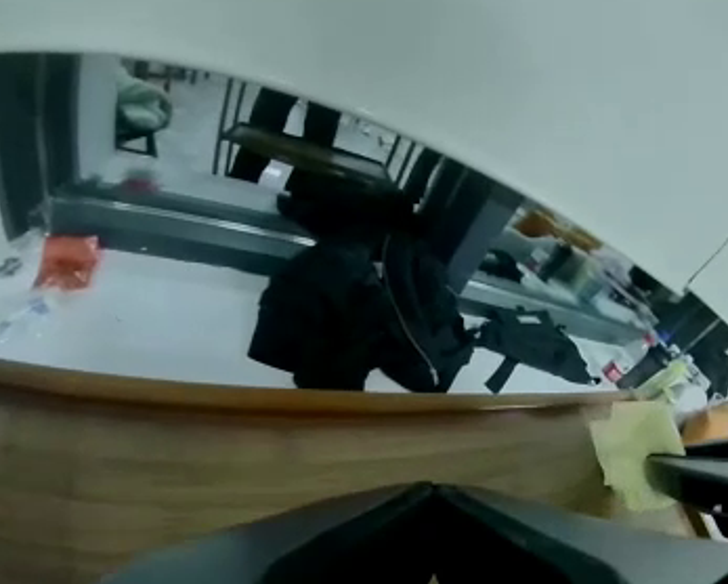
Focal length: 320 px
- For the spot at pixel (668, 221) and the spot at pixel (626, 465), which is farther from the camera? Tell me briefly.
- The spot at pixel (668, 221), by depth.
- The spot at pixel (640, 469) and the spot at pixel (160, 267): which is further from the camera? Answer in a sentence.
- That's the spot at pixel (160, 267).
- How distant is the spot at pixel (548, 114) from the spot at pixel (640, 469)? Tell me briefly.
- Somewhere around 48.8 centimeters.
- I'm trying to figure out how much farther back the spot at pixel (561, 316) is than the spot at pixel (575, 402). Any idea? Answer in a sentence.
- That's about 73.4 centimeters.
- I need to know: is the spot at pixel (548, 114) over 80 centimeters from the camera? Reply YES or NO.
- NO.
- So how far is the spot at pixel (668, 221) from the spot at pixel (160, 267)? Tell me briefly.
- ~111.4 centimeters
